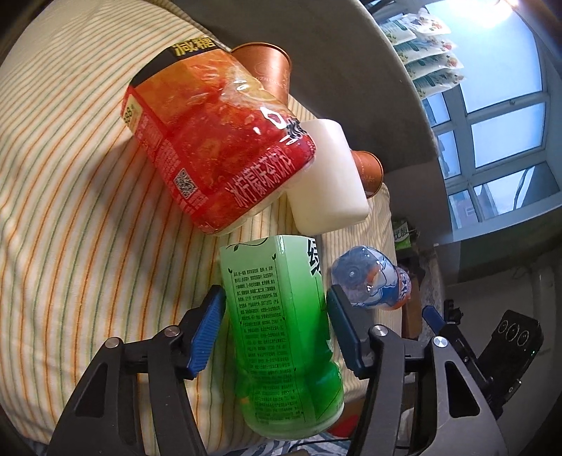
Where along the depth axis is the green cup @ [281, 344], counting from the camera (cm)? The depth is 9.2cm.
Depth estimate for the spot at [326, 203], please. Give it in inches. The depth is 6.4in.
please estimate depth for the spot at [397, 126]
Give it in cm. I'd estimate 37.3cm.
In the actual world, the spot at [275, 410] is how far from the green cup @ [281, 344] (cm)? Around 3.9cm.
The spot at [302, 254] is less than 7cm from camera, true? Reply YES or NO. NO
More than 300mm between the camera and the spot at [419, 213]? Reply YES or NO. YES
